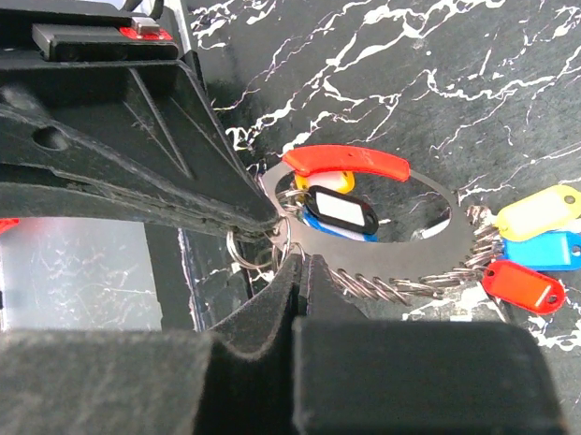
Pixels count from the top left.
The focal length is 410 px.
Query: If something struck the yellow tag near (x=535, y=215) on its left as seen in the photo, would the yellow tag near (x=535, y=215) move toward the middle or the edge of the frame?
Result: The edge
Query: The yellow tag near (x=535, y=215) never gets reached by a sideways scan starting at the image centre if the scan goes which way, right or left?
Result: Left
